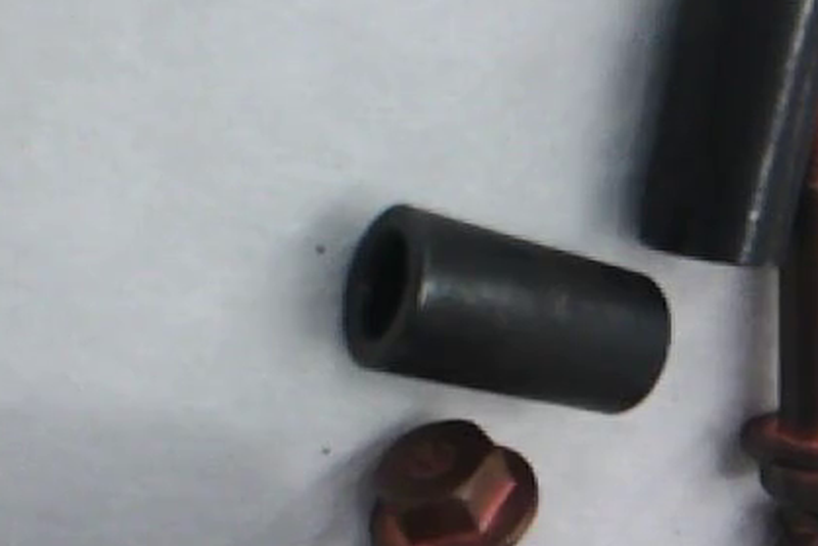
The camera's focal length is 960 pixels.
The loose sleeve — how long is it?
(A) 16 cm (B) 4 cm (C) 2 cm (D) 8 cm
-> B
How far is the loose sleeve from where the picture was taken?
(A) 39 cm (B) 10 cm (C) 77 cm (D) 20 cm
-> B
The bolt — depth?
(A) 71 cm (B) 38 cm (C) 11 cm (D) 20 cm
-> C
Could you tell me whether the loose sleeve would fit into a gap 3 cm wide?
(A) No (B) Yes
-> B
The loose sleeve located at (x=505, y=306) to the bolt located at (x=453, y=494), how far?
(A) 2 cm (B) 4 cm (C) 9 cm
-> A
